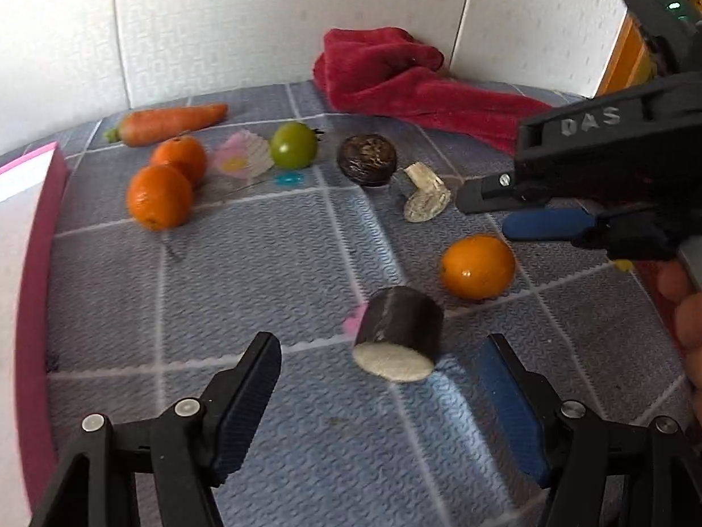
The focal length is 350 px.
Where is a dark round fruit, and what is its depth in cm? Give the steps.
Position in the image: (367, 159)
Edges: (337, 160), (396, 160)
Apparent span = 396 - 337 = 59 px
Actual span ~ 4.0 cm
Depth = focal length * actual span / apparent span = 350 * 4.0 / 59 = 23.7 cm
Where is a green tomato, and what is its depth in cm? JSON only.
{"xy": [295, 144], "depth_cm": 22.1}
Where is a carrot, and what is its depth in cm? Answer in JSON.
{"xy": [146, 125], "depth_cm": 22.3}
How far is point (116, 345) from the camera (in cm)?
13.1
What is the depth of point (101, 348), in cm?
12.7
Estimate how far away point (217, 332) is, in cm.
14.9
